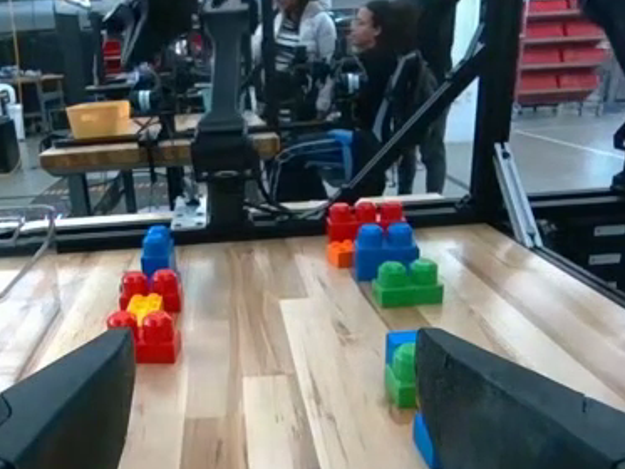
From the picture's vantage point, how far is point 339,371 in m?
0.438

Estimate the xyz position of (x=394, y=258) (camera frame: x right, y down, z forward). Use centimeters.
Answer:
(8.6, 2.7, 60.5)

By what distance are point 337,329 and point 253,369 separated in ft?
0.329

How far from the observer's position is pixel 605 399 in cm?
40.6

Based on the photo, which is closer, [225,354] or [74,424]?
[74,424]

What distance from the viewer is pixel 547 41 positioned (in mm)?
5551

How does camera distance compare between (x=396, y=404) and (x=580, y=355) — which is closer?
(x=396, y=404)

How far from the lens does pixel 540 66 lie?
5.618 metres

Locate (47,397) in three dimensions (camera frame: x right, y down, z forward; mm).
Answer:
(-36, 22, 68)

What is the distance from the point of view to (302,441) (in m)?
0.356

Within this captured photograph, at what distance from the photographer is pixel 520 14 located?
72.0 centimetres

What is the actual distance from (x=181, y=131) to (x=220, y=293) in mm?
1347

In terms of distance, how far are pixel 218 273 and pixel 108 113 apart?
1.426m

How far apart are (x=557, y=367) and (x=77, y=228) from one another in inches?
25.02

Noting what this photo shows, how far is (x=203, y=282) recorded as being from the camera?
24.29 inches

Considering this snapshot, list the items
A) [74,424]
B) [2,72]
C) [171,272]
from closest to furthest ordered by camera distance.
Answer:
[74,424] → [171,272] → [2,72]

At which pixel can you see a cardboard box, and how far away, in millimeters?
(99, 118), 1838 millimeters

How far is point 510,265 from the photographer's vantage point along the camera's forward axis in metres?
0.647
